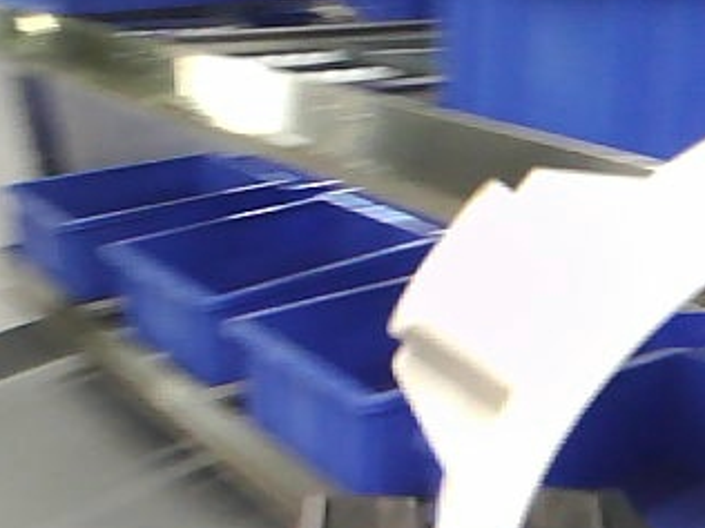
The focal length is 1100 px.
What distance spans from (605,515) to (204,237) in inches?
81.56

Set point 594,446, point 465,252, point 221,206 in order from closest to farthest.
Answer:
point 465,252, point 594,446, point 221,206

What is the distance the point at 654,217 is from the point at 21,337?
2.742 metres

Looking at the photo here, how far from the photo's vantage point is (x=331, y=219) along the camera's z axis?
227.8 cm

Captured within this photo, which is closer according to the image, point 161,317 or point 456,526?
point 456,526

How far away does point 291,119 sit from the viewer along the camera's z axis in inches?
41.56

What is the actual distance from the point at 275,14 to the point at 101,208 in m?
0.721

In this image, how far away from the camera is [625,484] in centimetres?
122.3

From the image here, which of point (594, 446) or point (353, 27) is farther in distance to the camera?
point (353, 27)

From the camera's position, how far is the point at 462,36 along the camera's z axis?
1.015m

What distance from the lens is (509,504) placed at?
0.095 m

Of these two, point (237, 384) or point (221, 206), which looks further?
point (221, 206)

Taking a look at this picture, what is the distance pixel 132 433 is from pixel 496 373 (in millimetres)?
2367

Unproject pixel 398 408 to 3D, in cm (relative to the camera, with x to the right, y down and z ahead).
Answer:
(6.0, 18.6, 141.0)

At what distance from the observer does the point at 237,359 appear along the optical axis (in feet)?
5.945

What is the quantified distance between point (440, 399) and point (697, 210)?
0.039 meters

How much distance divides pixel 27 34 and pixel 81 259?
1.775 ft

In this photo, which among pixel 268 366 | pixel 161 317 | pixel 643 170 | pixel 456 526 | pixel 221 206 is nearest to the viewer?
pixel 456 526

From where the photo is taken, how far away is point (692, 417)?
1.531 meters

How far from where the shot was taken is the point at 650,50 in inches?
33.15

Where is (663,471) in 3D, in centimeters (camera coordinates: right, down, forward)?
(41.4, 27.7, 143.3)

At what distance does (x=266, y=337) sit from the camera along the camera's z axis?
1642mm

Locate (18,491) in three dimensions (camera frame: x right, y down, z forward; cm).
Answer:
(-64.9, 44.8, 224.8)
